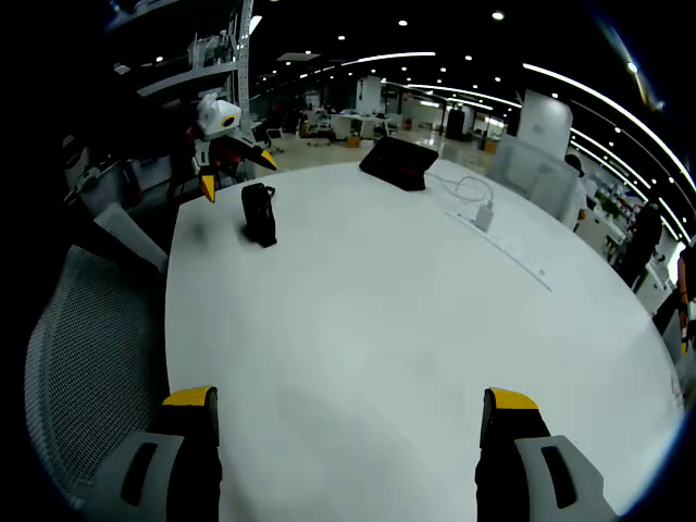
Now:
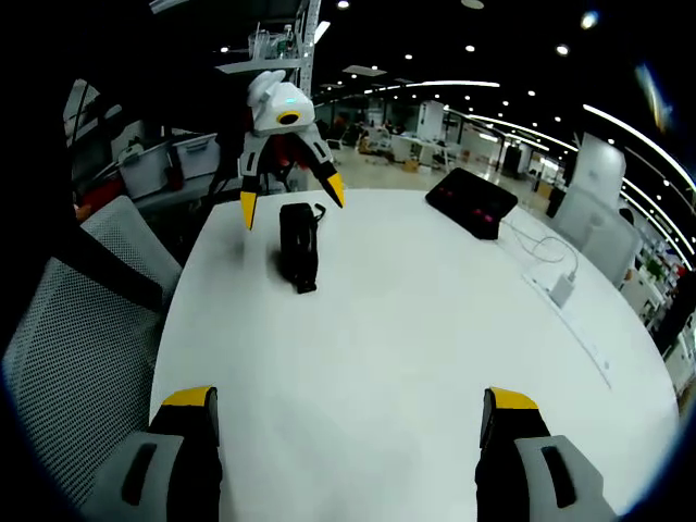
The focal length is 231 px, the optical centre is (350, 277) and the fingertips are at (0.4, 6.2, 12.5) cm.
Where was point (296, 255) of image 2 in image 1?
[258, 220]
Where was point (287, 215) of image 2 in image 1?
[247, 194]
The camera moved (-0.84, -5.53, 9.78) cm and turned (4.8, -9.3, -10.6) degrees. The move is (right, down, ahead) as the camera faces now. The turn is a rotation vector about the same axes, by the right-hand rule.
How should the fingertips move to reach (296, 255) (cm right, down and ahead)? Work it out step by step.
Same point in image 1: (258, 220)
Lens distortion: too large to triangulate
Estimated depth ≈ 27.5 cm
Right of the camera ≈ -6.6 cm
Down from the camera ≈ -2.7 cm
From the fingertips = (right, down, depth) − fingertips = (-6.6, -2.7, 27.5) − (0.4, 6.2, 12.5) = (-7.0, -8.9, 15.0) cm
Between the fingers? no
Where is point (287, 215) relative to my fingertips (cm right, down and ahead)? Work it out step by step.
Same point in image 1: (247, 194)
Lens distortion: too large to triangulate
Estimated depth ≈ 27.4 cm
Right of the camera ≈ -7.9 cm
Down from the camera ≈ -7.7 cm
From the fingertips = (right, down, depth) − fingertips = (-7.9, -7.7, 27.4) − (0.4, 6.2, 12.5) = (-8.3, -13.9, 14.9) cm
Between the fingers? no
